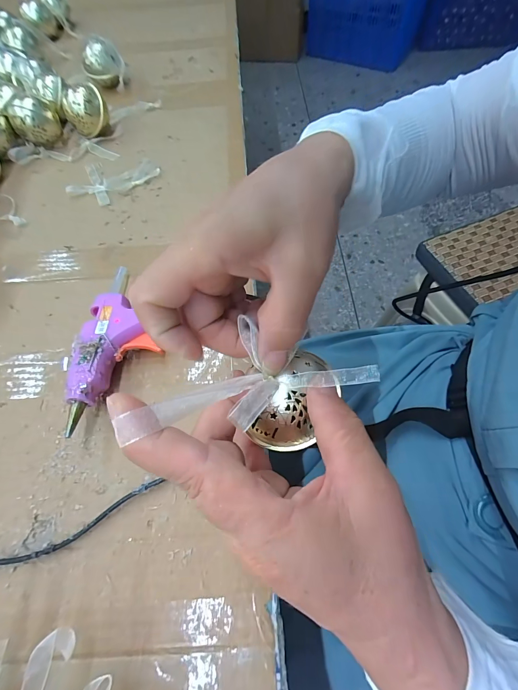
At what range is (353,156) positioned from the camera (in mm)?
161

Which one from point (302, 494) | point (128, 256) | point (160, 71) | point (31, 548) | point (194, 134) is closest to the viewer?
point (302, 494)

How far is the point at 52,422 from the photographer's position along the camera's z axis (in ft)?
0.806

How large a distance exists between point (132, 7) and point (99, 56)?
0.487m

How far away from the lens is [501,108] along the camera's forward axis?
203 mm

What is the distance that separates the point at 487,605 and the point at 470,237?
0.685m

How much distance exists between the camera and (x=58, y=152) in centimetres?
42.6

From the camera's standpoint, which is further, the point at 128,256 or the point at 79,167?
the point at 79,167

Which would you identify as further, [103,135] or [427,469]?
[103,135]

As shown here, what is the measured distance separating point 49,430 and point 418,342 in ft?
1.296

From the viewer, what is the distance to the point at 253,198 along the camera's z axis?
132 mm

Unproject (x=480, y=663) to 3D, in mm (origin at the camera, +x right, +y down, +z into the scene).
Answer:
(87, 125, 123)

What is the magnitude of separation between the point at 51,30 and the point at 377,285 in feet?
3.819

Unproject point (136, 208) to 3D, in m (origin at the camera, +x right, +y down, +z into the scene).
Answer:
(-0.142, -0.159, 0.366)

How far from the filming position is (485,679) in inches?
4.70

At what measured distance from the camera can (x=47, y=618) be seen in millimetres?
189

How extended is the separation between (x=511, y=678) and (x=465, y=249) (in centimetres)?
73.5

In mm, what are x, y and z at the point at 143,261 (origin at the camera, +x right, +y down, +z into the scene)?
(-120, -87, 325)

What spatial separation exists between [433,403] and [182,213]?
33.8 cm

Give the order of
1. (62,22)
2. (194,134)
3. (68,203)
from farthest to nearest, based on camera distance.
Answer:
(62,22) → (194,134) → (68,203)

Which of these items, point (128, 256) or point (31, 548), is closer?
point (31, 548)

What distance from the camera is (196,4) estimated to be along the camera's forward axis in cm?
70.9

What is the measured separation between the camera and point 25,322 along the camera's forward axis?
0.293 m
